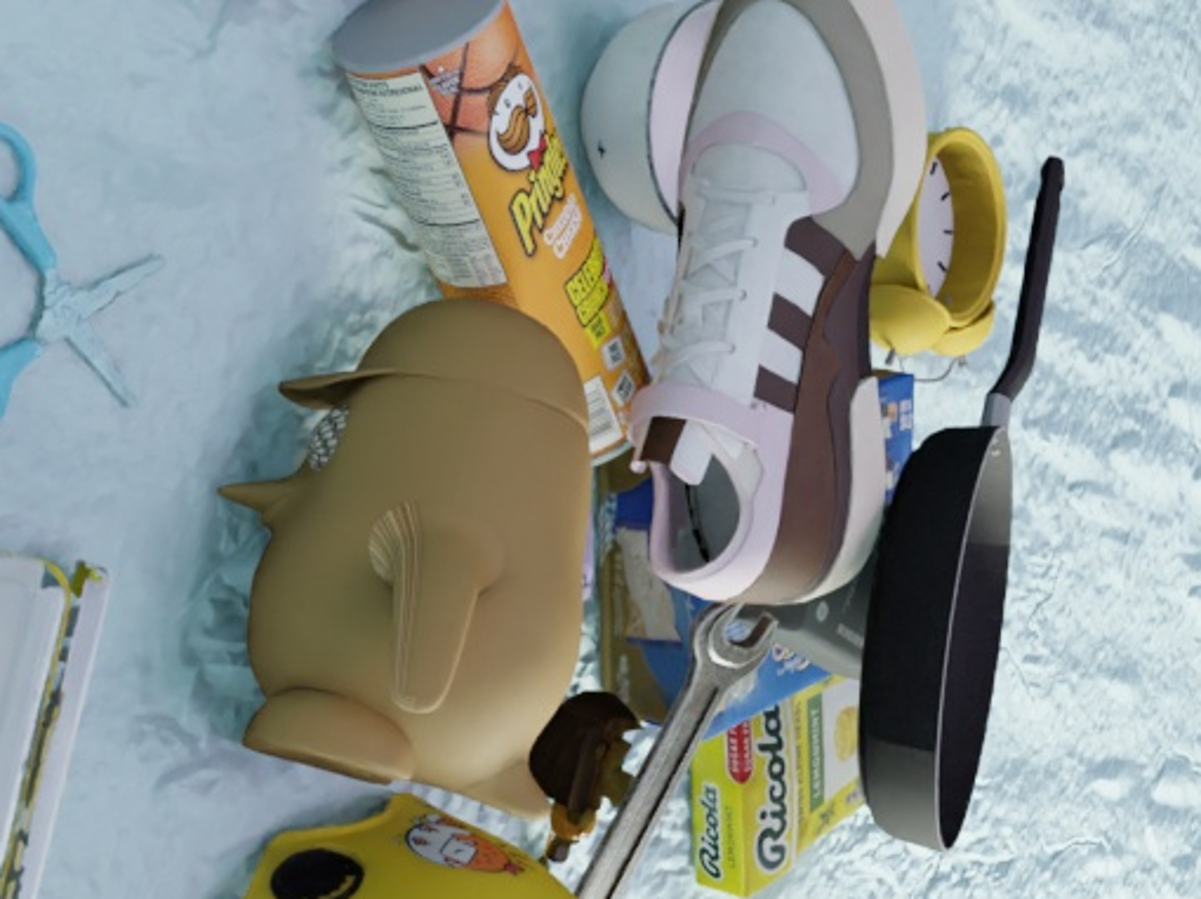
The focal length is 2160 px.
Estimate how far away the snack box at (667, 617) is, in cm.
114.3
